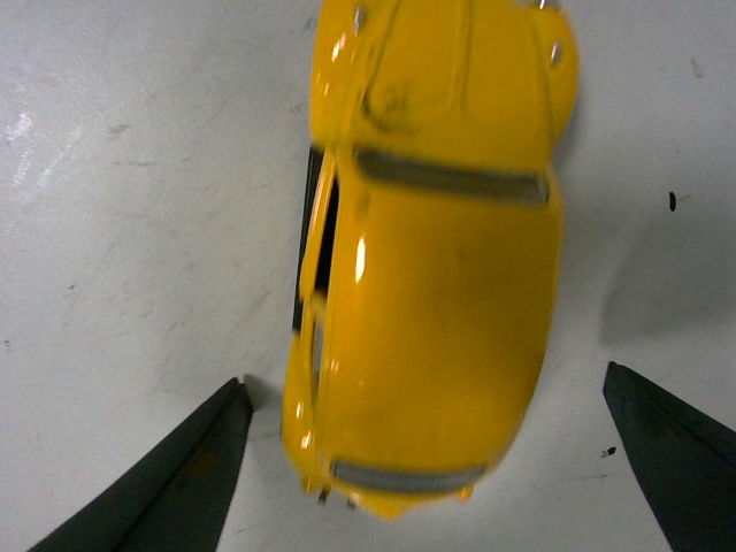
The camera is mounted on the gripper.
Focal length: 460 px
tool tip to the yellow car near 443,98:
59 millimetres.
